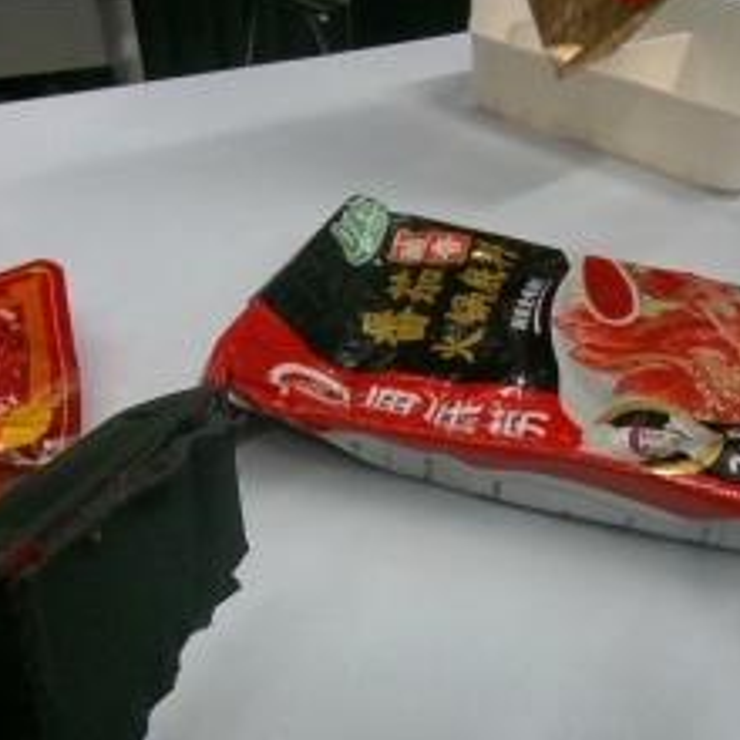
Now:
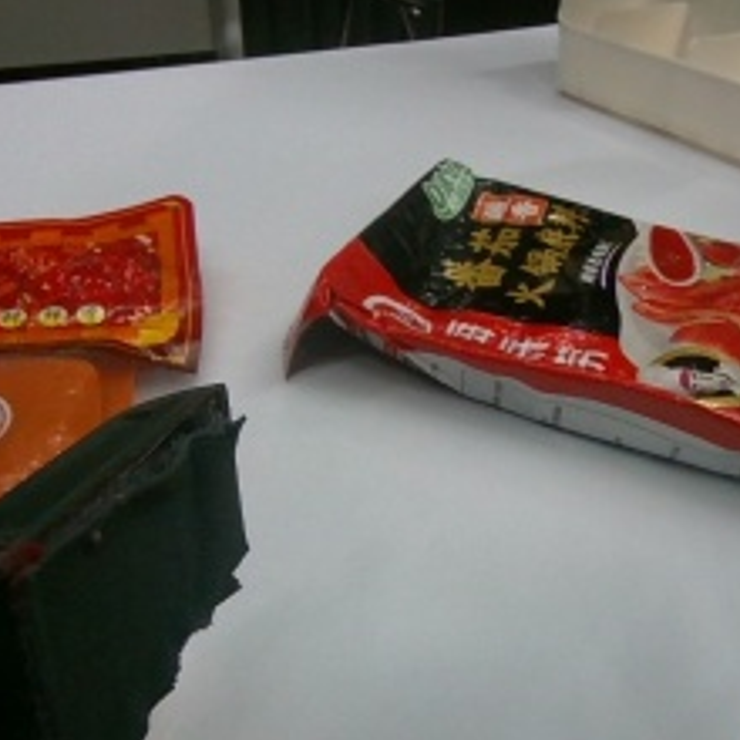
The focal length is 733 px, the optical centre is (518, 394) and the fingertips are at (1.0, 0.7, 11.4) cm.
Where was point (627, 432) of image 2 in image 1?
[575, 503]
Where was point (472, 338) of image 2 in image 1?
[395, 408]
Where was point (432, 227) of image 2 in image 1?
[344, 274]
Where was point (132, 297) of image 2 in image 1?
out of view
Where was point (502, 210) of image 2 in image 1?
[422, 249]
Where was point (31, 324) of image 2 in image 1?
out of view
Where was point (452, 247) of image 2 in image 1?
[368, 295]
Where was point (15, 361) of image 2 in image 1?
out of view
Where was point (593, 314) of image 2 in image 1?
[528, 367]
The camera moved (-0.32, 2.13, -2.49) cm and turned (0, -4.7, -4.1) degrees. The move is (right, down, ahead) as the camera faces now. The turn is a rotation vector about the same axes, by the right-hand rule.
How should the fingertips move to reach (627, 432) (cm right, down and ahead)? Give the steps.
In image 1: (575, 503)
Lens distortion: small
Without the rotation = (575, 503) rotated by (0, 4.7, 4.1) degrees = (628, 510)
Shift in y = 510 - 432 = 78 px
Pixels from centre = 510 - 394 = 116 px
Depth = (focal length * move down - pixels from centre * move ahead) / shift = (733 * 2.13 - 116 * (-2.49)) / 78 = (1561.29 - (-288.84)) / 78 = 1850.13 / 78 = 23.7 cm
Right of the camera = (x - centre x) * depth / focal length = (627 - 518) * 23.7 / 733 = 3.5 cm
Down from the camera = (y - centre y) * depth / focal length = (432 - 394) * 23.7 / 733 = 1.2 cm
From the fingertips = (right, down, depth) - fingertips = (3.5, 1.2, 23.7) - (1.0, 0.7, 11.4) = (2.5, 0.5, 12.3) cm
Would the fingertips close on that exact spot? no
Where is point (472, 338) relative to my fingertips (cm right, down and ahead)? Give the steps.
In image 1: (395, 408)
Lens distortion: small
Without the rotation = (395, 408) rotated by (0, 4.7, 4.1) degrees = (455, 401)
Shift in y = 401 - 338 = 63 px
Pixels from centre = 401 - 394 = 7 px
Depth = (focal length * move down - pixels from centre * move ahead) / shift = (733 * 2.13 - 7 * (-2.49)) / 63 = (1561.29 - (-17.43)) / 63 = 1578.72 / 63 = 25.1 cm
Right of the camera = (x - centre x) * depth / focal length = (472 - 518) * 25.1 / 733 = -1.6 cm
Down from the camera = (y - centre y) * depth / focal length = (338 - 394) * 25.1 / 733 = -1.9 cm
From the fingertips = (right, down, depth) - fingertips = (-1.6, -1.9, 25.1) - (1.0, 0.7, 11.4) = (-2.6, -2.6, 13.7) cm
Would the fingertips close on that exact spot? no
